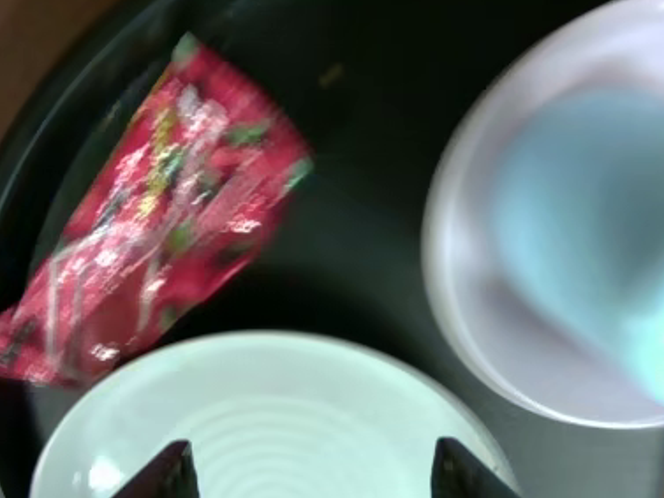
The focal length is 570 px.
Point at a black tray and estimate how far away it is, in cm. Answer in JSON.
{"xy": [420, 18], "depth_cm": 17.8}
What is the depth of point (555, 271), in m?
0.14
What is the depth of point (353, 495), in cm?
23.2
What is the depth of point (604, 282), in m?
0.12
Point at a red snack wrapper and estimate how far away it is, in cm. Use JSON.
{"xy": [173, 220], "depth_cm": 18.7}
